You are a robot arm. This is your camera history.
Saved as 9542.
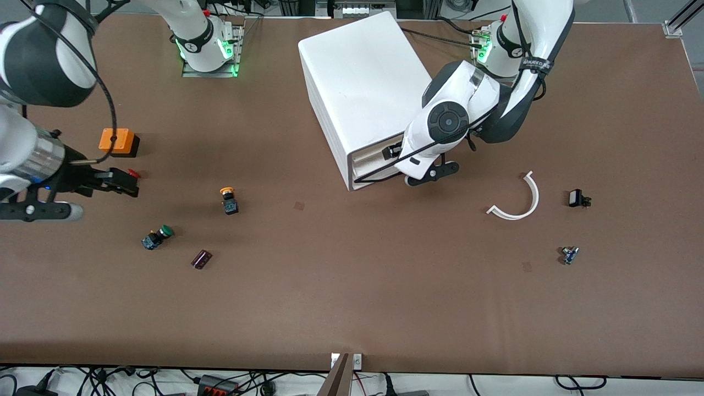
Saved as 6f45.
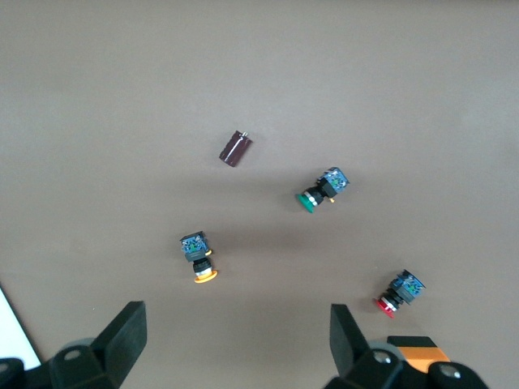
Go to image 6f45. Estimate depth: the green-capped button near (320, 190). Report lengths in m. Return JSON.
{"answer_m": 0.495}
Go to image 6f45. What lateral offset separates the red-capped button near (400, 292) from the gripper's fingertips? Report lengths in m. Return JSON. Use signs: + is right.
{"right_m": 0.243}
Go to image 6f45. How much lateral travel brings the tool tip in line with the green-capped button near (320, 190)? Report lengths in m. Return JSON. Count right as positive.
{"right_m": 0.107}
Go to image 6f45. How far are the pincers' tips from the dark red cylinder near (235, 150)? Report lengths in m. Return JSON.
{"answer_m": 0.345}
